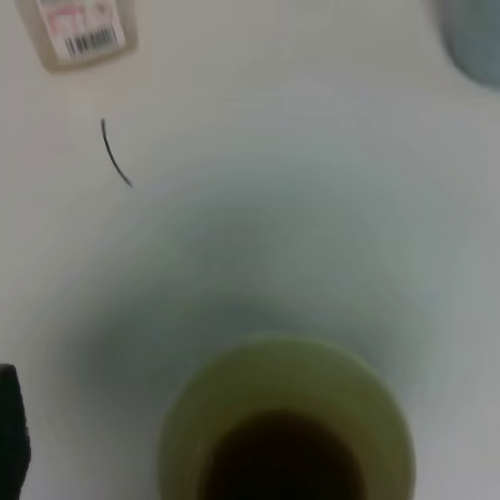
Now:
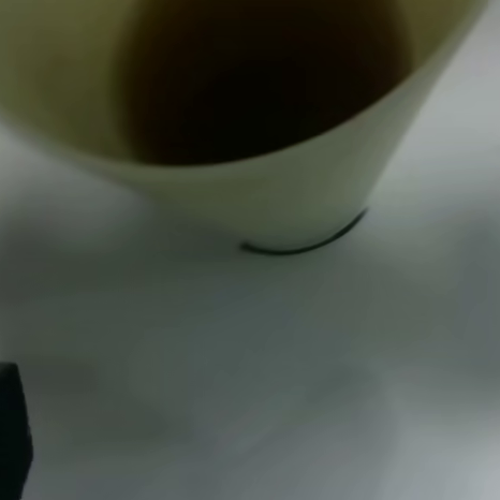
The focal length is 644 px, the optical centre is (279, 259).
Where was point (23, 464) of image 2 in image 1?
on the gripper
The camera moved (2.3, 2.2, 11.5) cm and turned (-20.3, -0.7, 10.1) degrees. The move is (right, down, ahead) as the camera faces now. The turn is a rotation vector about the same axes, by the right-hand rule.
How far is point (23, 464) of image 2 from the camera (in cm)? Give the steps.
Match in image 1: it moves with the camera, so can't triangulate
Estimated depth ≈ 10.5 cm
